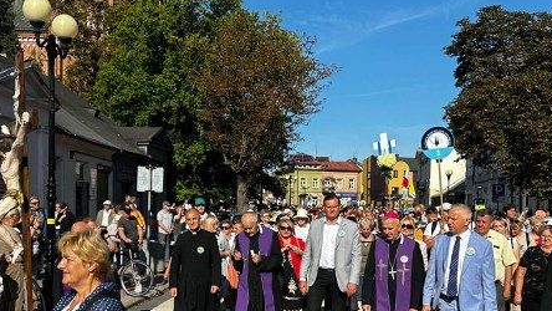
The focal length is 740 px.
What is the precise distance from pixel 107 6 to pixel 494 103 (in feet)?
98.9

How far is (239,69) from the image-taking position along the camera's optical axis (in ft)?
111

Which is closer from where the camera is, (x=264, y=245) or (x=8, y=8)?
(x=264, y=245)

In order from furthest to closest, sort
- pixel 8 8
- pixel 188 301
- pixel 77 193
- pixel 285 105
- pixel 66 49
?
pixel 8 8, pixel 285 105, pixel 77 193, pixel 66 49, pixel 188 301

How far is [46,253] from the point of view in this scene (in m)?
11.5

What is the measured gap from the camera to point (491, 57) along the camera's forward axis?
110 feet

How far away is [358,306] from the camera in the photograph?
38.3ft

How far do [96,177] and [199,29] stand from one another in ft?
47.6

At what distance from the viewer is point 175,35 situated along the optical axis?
39.1 metres

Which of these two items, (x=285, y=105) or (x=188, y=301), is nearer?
(x=188, y=301)

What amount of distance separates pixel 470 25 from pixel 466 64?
6.05 ft

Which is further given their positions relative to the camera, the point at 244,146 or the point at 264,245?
the point at 244,146

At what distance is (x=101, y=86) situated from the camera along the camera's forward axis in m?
39.5

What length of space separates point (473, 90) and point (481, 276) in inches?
1037

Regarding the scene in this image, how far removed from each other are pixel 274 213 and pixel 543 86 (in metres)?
13.6

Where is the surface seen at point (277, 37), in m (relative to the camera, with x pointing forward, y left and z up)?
(35.45, -0.09, 5.52)

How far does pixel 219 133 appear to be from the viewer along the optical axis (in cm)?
3531

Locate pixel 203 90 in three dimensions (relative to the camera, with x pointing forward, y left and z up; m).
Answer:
(35.74, 3.47, 3.10)

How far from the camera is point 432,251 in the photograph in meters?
7.11

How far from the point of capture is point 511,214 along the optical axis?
12.2 metres

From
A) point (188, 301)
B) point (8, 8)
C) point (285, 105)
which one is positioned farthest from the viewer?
point (8, 8)

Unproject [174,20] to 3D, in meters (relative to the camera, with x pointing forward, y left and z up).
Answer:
(39.19, 5.27, 7.00)

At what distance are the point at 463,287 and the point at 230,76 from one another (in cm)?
2825
